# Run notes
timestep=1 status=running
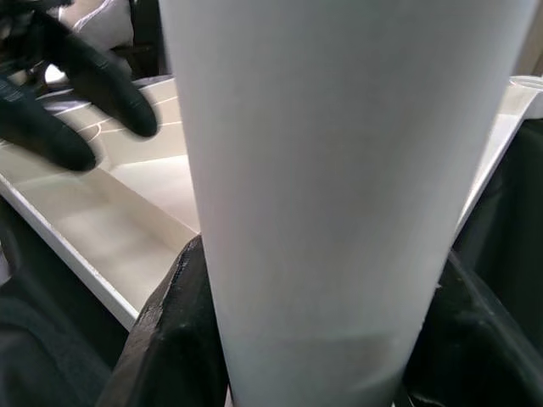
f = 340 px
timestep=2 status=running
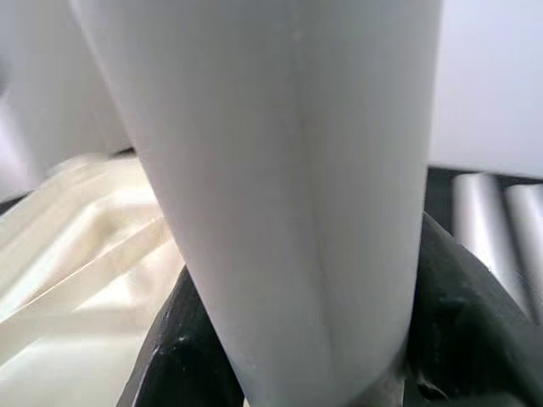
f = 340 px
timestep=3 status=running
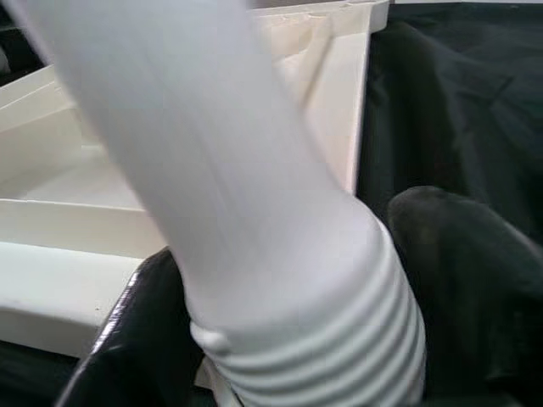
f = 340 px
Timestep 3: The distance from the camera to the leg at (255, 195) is 6 cm.
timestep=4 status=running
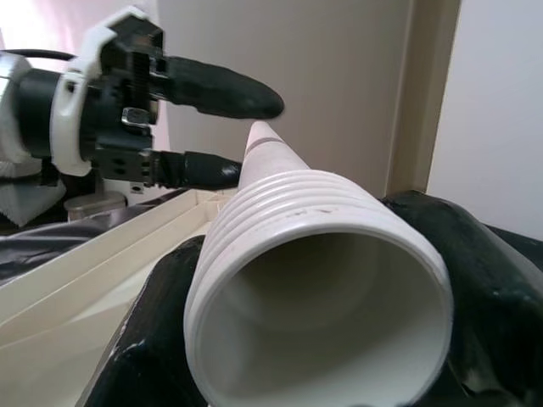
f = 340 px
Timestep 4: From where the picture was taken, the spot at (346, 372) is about 7 cm away.
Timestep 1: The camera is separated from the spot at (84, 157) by 13 cm.
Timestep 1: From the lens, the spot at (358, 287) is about 5 cm away.
